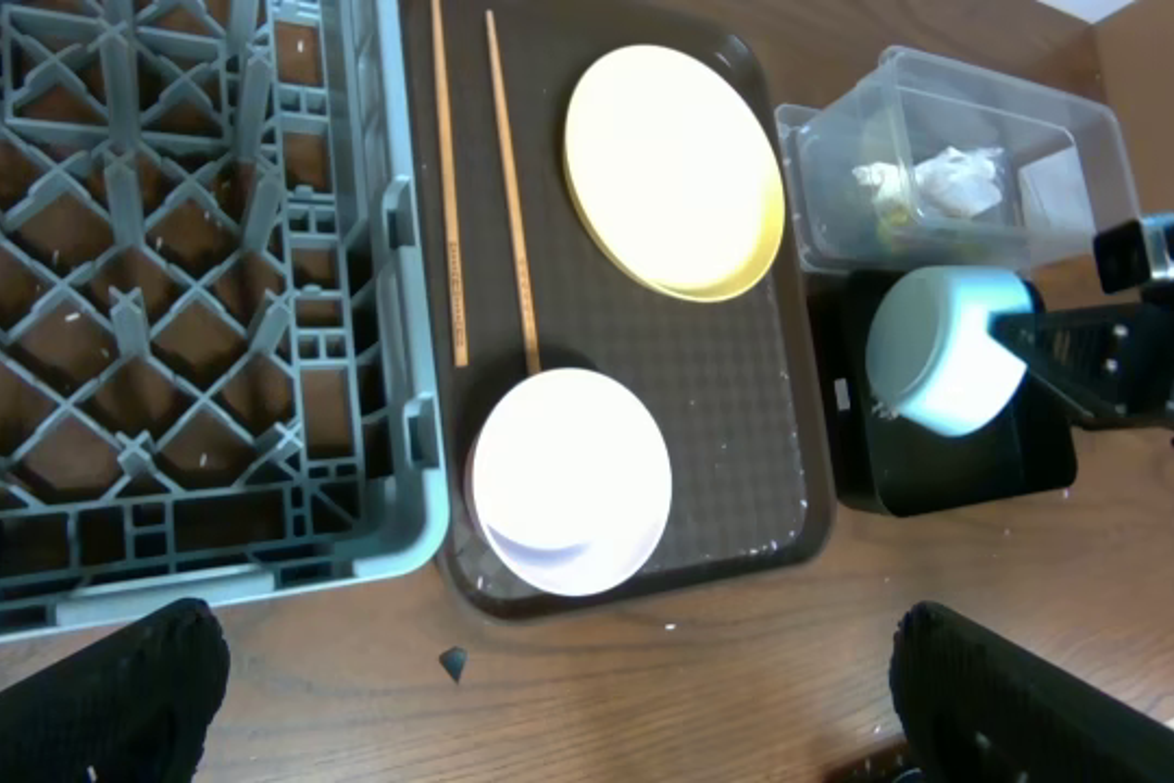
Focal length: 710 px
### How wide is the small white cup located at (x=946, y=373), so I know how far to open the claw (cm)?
Something like 9.1cm.

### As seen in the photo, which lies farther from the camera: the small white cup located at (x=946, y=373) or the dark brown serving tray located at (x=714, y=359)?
The farther one is the dark brown serving tray.

